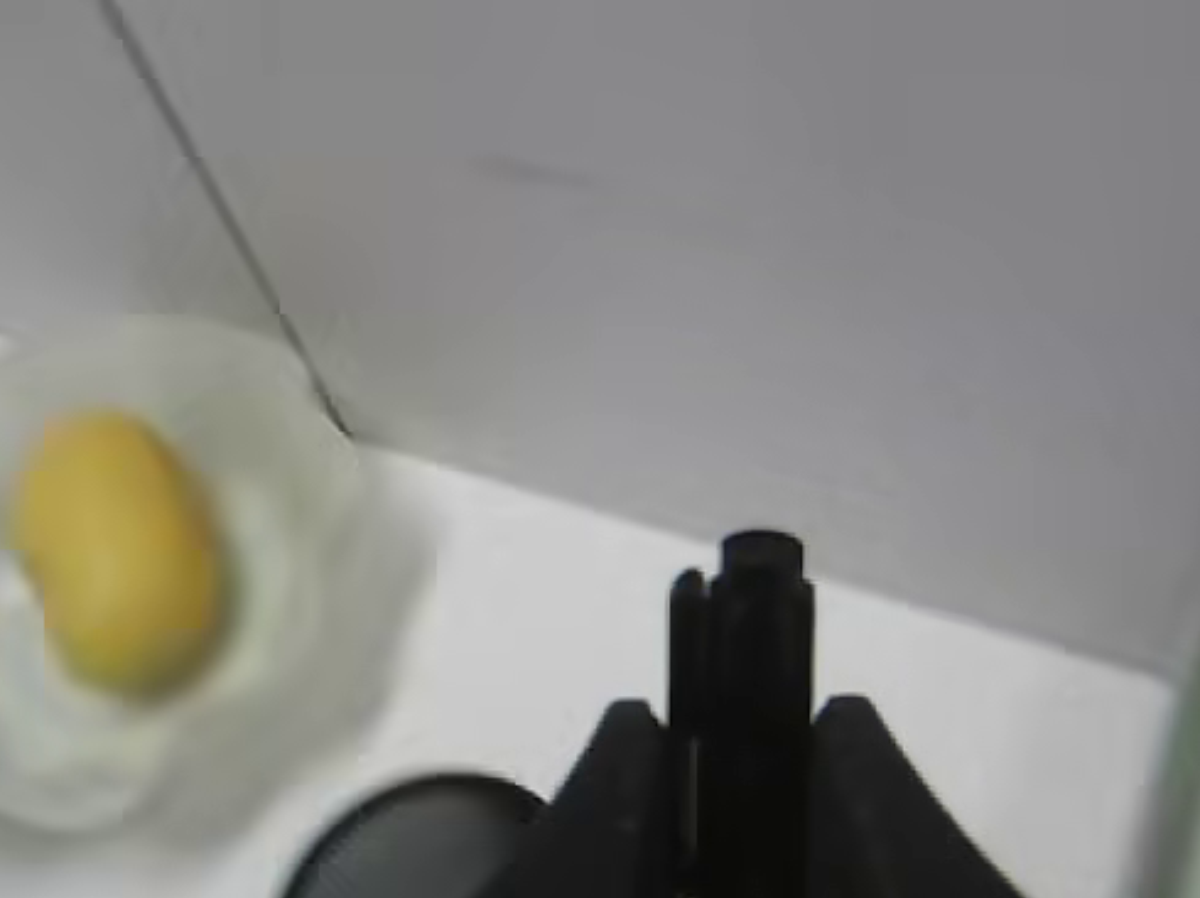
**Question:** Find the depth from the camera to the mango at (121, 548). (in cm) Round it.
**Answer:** About 41cm.

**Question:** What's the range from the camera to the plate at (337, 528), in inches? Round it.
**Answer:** About 18in.

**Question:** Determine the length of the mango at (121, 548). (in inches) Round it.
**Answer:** About 4in.

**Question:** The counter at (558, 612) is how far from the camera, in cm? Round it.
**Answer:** About 43cm.

